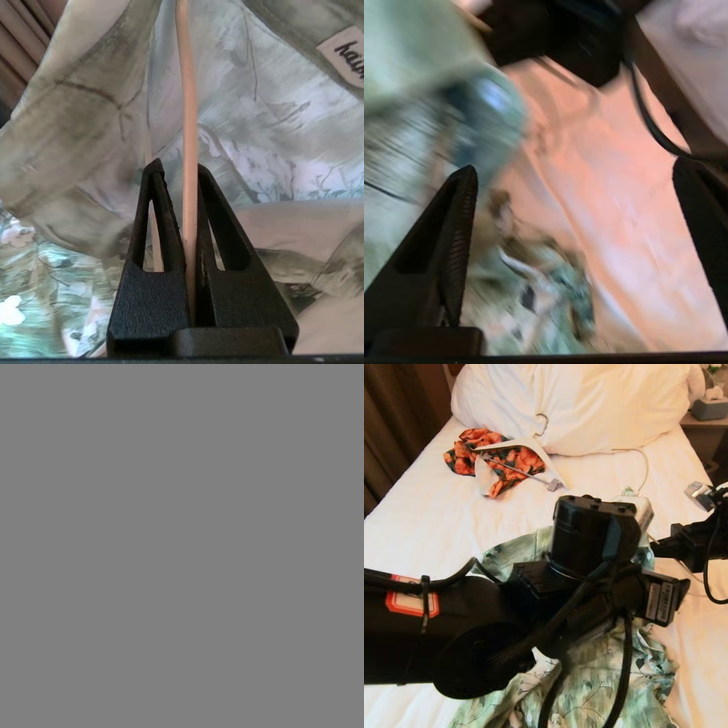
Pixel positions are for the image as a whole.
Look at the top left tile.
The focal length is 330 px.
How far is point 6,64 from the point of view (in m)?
1.32

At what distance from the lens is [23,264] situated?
0.34 m

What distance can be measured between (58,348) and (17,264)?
11.1 cm

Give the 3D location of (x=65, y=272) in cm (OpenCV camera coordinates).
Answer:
(-11.5, 9.0, 31.5)

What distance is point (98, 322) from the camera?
26.2 cm

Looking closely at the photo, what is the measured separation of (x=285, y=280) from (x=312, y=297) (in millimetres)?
20

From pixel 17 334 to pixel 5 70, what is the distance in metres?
1.37

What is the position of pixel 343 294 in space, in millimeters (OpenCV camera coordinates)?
(108, 76, 230)

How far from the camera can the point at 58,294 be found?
0.30 meters

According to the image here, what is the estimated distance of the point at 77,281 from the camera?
0.31m

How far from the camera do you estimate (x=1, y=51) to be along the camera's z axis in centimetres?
125.4

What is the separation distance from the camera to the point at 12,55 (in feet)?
4.20

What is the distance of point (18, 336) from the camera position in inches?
11.29

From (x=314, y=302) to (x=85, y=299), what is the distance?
7.64 inches
